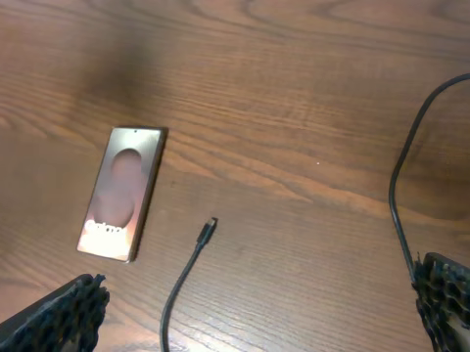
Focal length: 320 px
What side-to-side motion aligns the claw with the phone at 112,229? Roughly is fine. Measured sideways from the fingers, the position of the phone at 112,229 is 16 centimeters to the left.
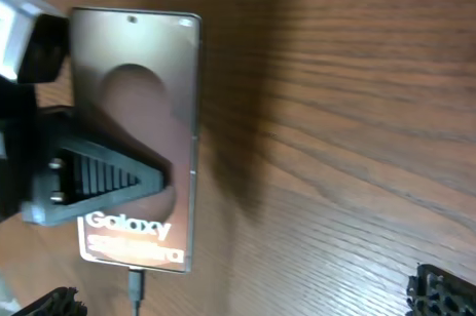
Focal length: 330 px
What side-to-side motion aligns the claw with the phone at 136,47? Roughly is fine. Measured sideways from the fingers, the position of the phone at 136,47 is 5 centimeters to the left.
